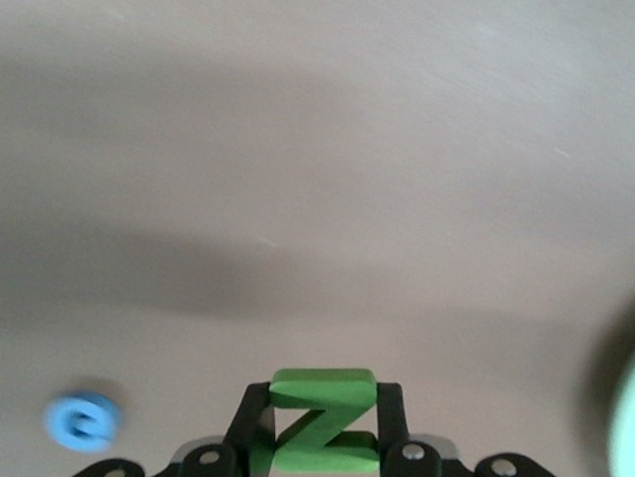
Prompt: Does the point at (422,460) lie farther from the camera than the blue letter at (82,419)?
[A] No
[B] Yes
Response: A

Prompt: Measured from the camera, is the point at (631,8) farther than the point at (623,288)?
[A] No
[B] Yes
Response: A

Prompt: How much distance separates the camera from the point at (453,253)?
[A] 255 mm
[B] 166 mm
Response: A

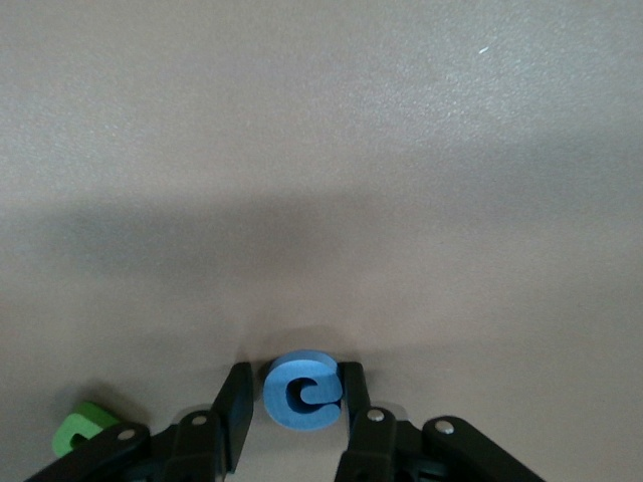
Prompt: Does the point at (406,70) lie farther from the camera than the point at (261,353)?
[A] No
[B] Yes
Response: A

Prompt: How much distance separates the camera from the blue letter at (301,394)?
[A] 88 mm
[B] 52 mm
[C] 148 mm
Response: C

